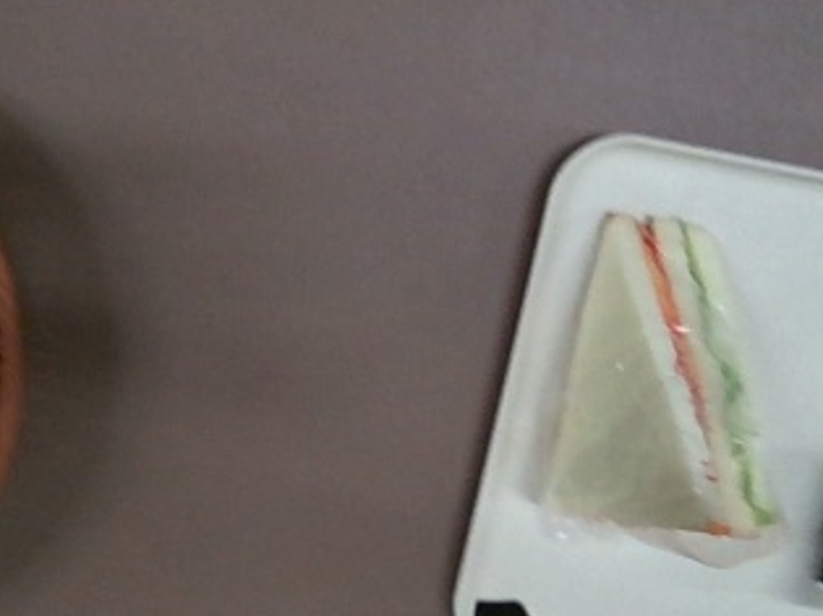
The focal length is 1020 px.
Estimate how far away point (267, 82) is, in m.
0.453
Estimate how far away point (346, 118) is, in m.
0.456
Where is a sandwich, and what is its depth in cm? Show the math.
Position in the image: (657, 450)
Edges: (658, 529), (714, 237)
Apparent size = √((714 − 658)² + (529 − 237)²) = 297 px
True size ≈ 14.5 cm
Depth = focal length × true size ÷ apparent size = 1020 × 14.5 ÷ 297 = 49.8 cm
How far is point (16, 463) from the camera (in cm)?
48.8
